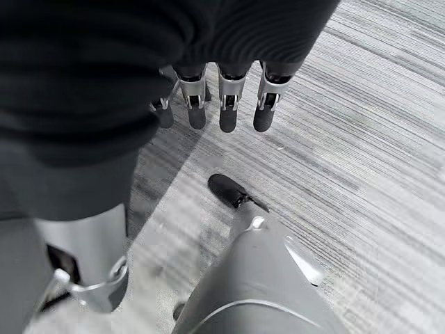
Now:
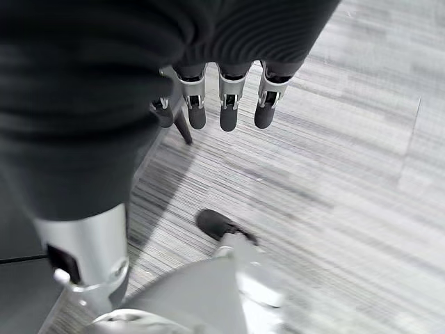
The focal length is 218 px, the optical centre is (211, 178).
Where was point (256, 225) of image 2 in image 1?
[270, 196]
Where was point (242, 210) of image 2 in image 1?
[256, 179]
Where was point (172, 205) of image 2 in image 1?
[186, 166]
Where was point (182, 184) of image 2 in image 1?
[197, 146]
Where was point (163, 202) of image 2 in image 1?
[177, 162]
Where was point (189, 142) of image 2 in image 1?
[209, 100]
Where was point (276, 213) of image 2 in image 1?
[292, 186]
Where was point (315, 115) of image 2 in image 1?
[360, 77]
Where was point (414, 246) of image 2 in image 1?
[439, 239]
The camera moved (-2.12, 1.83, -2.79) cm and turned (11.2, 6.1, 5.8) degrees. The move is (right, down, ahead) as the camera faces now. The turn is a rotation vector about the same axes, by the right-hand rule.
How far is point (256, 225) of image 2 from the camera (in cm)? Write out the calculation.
Same point in image 1: (270, 196)
Lens distortion: small
Corrected for the turn = (270, 196) rotated by (-11.2, -6.1, -5.8) degrees = (251, 234)
Shift in y = 234 - 225 = 9 px, too small to triangulate
Estimated depth ~ 59.4 cm
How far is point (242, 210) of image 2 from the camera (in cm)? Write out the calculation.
Same point in image 1: (256, 179)
Lens distortion: small
Corrected for the turn = (256, 179) rotated by (-11.2, -6.1, -5.8) degrees = (235, 218)
Shift in y = 218 - 210 = 8 px, too small to triangulate
Estimated depth ~ 60.9 cm
